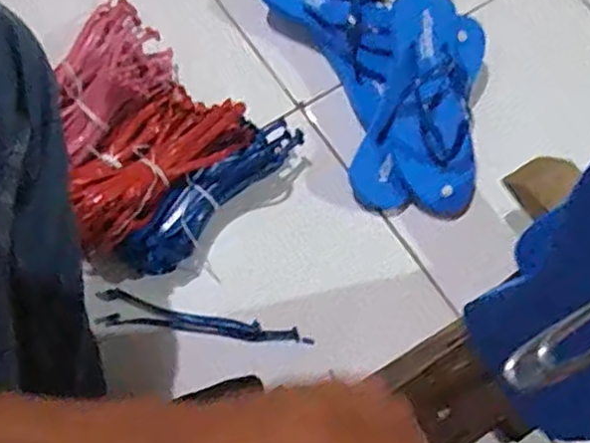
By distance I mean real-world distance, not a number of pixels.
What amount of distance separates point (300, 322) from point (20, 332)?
0.313 meters

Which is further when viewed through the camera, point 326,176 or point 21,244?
point 326,176

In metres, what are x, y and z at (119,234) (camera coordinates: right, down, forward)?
(-0.171, 0.012, 0.648)

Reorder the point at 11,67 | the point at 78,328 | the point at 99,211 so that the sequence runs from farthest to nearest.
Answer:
the point at 99,211
the point at 78,328
the point at 11,67

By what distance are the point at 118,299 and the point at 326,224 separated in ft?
0.764

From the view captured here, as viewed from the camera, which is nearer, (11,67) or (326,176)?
(11,67)

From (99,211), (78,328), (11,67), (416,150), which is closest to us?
(11,67)

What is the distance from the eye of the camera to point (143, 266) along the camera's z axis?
669 millimetres

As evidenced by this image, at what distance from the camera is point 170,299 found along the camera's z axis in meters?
0.687

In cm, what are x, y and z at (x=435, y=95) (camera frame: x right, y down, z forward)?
(15.3, -13.8, 71.6)

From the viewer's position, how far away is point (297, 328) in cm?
68.2

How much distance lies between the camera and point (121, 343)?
26.70 inches

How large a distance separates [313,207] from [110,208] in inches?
8.67

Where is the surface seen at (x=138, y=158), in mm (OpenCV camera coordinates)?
(-160, -64, 675)

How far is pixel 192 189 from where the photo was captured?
2.236ft

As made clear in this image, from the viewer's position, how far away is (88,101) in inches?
27.40

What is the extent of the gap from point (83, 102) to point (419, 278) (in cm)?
40.3

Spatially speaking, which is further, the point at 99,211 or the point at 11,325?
the point at 99,211

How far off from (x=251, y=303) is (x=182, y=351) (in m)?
0.085

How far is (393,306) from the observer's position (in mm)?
687

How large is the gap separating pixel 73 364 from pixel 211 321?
0.219 metres

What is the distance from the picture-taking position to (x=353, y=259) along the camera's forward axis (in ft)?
2.333

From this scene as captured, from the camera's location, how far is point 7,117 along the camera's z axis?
0.420 m
